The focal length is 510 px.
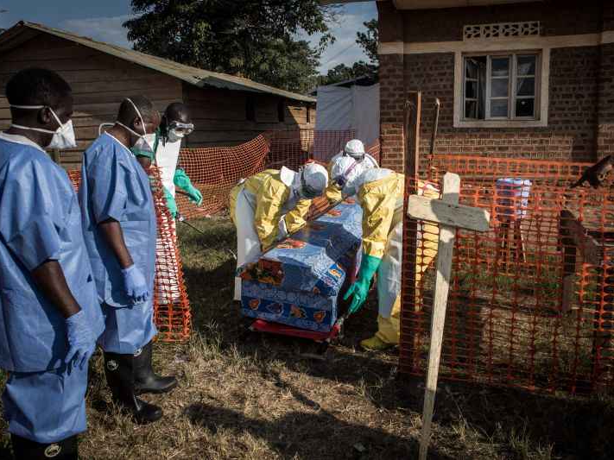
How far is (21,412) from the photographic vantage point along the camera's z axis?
7.14 feet

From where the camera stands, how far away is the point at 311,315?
4133 millimetres

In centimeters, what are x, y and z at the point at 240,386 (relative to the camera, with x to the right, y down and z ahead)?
(-48, 114, 369)

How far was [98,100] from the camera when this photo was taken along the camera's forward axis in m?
12.3

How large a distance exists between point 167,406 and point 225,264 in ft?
10.6

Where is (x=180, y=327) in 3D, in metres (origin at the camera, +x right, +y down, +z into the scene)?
(-1.13, 0.88, 4.56)

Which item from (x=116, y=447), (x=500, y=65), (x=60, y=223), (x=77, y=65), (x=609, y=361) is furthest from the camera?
(x=77, y=65)

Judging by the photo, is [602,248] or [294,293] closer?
[602,248]

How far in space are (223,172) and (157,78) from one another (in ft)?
9.17

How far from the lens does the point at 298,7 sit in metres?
25.4

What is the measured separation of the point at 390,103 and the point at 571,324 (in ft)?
17.8

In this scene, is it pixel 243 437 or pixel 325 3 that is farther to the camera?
pixel 325 3

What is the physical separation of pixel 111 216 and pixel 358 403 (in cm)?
201

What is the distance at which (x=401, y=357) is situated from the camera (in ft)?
12.2

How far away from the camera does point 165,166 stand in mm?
5356

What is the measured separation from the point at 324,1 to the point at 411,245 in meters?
6.46

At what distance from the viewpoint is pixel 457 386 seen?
143 inches

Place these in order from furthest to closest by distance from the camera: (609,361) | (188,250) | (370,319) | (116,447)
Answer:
1. (188,250)
2. (370,319)
3. (609,361)
4. (116,447)

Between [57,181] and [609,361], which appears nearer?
[57,181]

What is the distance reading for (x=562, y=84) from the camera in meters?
8.39

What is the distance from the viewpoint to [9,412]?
2.20 m

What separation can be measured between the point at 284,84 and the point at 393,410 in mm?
27907

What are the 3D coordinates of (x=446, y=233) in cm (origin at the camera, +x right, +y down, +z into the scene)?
(72, 2, 262)
